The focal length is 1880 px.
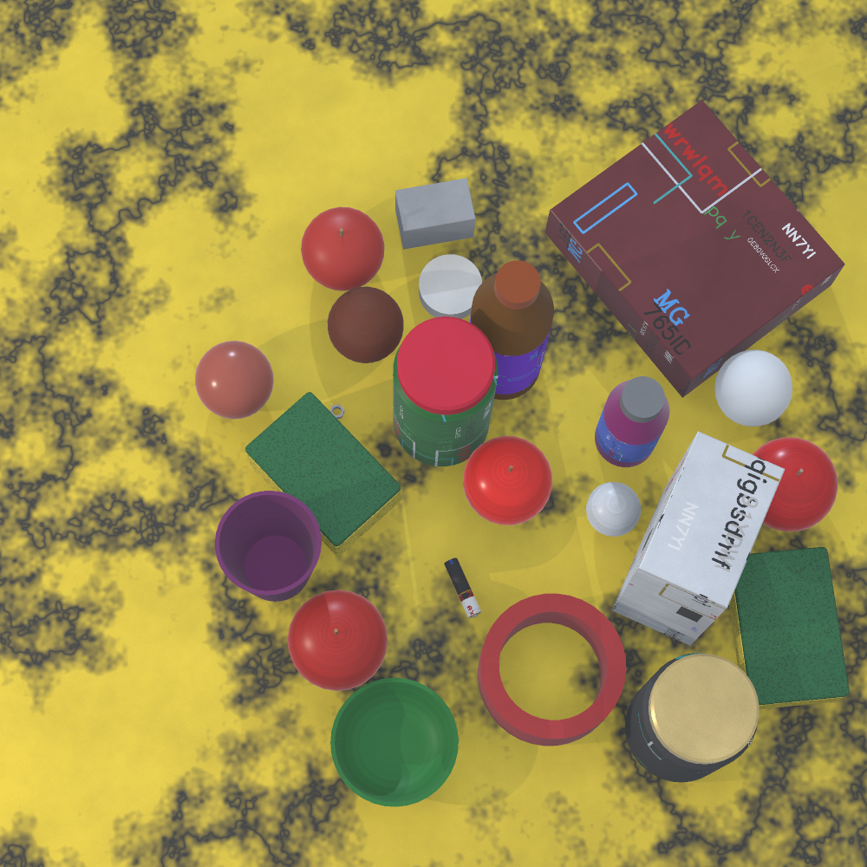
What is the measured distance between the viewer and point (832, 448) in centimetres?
141.1

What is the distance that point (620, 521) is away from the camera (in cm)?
135.7

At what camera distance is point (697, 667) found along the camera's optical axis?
1.240 meters

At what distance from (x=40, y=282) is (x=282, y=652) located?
1.116ft

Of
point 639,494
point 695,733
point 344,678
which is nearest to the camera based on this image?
point 695,733

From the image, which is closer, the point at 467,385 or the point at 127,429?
the point at 467,385

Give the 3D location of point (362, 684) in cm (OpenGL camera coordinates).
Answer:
(-5.1, -18.1, -135.8)

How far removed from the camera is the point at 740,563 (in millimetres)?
1221

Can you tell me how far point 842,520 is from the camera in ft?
4.582

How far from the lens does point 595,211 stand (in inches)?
55.32

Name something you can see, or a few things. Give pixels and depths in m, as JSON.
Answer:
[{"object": "ball", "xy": [234, 380], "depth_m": 1.358}, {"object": "cup", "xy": [269, 544], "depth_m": 1.380}]

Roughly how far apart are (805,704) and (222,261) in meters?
0.546

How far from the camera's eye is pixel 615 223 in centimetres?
140.3

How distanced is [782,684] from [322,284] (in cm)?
44.6

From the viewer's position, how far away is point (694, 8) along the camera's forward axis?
150.4cm

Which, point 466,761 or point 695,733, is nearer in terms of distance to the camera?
point 695,733

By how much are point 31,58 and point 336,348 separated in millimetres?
348

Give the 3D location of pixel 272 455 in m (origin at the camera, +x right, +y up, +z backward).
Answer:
(-0.116, -0.016, -1.360)
